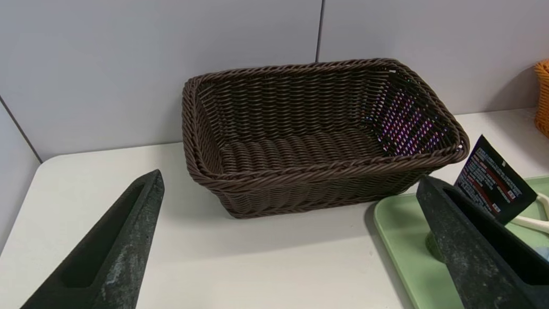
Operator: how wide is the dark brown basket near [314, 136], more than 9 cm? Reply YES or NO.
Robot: YES.
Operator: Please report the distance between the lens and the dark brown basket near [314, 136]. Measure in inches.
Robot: Roughly 19.7 in from the viewpoint.
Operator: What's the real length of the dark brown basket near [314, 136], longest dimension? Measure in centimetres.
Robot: It comes to about 29.5 cm.
